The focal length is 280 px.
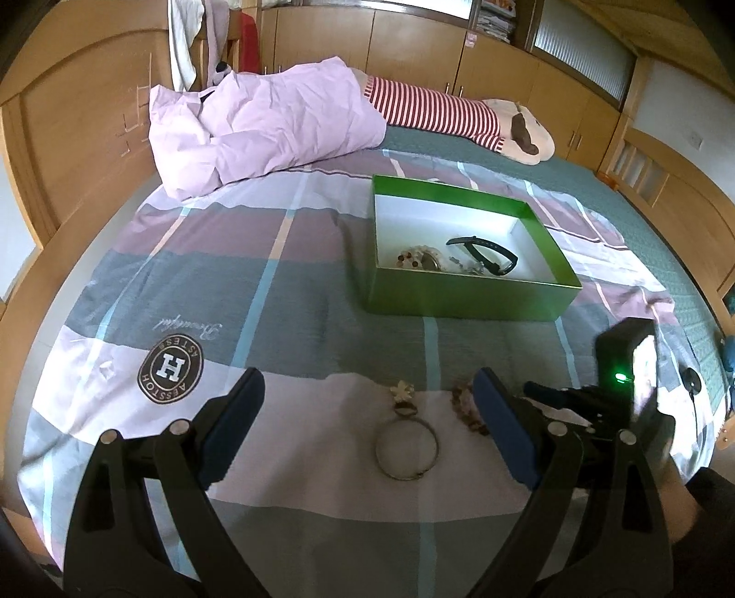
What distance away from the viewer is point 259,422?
0.217 m

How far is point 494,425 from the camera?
0.086 meters

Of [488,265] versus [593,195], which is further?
[593,195]

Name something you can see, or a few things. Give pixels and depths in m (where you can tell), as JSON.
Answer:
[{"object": "flower charm", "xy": [402, 391], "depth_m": 0.253}, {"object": "pink duvet", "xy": [262, 123], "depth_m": 0.457}, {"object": "green box", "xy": [464, 300], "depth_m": 0.297}, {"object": "metal bangle", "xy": [406, 449]}, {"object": "black band", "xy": [487, 252]}, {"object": "striped plush toy", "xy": [460, 115], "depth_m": 0.833}]

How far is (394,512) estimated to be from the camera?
179mm

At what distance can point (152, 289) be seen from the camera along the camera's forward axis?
288 millimetres

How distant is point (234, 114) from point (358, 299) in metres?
0.467

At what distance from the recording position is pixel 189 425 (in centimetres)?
6.6

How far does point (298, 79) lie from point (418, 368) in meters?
0.666

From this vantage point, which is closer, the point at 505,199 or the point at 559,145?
the point at 505,199

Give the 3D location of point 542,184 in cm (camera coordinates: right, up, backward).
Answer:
(55.6, 34.3, -72.8)

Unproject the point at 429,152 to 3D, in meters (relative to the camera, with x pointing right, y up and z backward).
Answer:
(0.171, 0.385, -0.702)

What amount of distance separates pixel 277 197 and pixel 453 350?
374 mm

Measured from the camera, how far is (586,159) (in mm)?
1126

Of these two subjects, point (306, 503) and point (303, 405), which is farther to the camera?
point (303, 405)

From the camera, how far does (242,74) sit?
43.7 centimetres

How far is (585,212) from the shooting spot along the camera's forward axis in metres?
0.632

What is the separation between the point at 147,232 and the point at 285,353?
0.334 m
